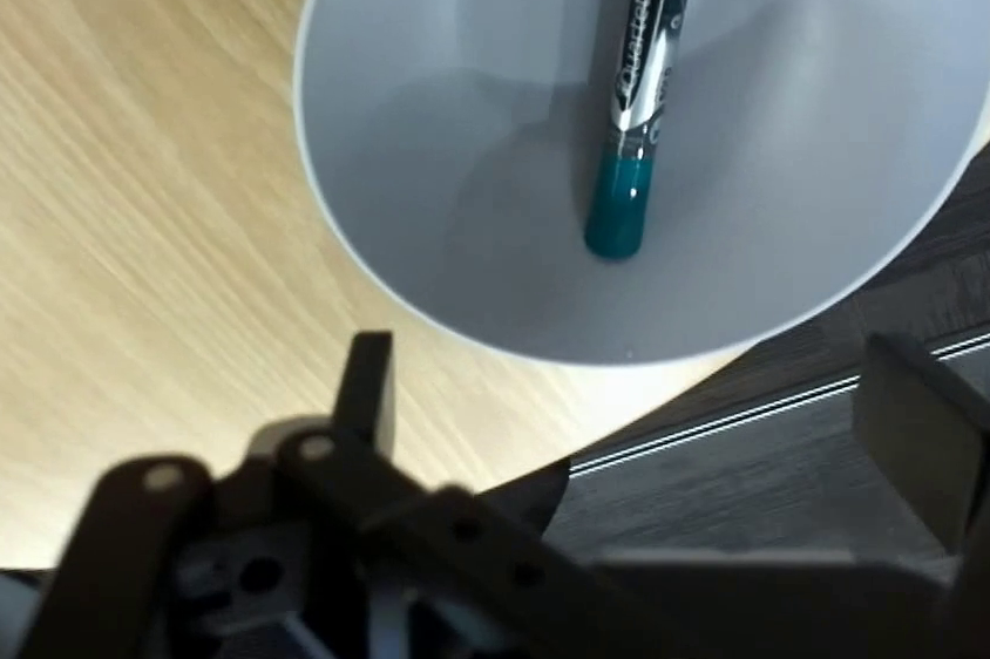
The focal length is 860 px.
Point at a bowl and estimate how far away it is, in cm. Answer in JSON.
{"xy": [833, 83], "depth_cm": 26.2}
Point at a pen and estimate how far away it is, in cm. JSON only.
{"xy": [639, 77], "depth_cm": 26.0}
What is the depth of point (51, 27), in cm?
26.6
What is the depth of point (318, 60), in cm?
20.4
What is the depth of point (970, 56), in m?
0.21
